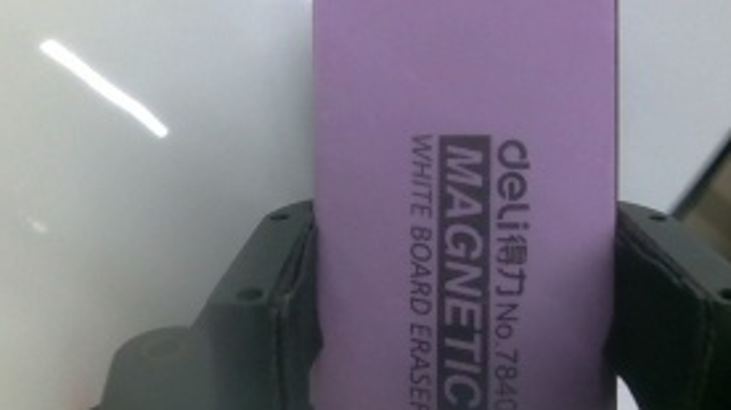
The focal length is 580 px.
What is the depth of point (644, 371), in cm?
7.8
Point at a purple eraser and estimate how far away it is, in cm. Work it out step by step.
Pixel: (467, 27)
Edge pixels: (320, 232), (614, 233)
Apparent span = sqrt((614 - 320)**2 + (233 - 232)**2) = 294 px
Physical span ~ 4.3 cm
Distance = focal length * physical span / apparent span = 580 * 4.3 / 294 = 8.5 cm
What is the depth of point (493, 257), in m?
0.084
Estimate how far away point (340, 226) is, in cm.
8.4
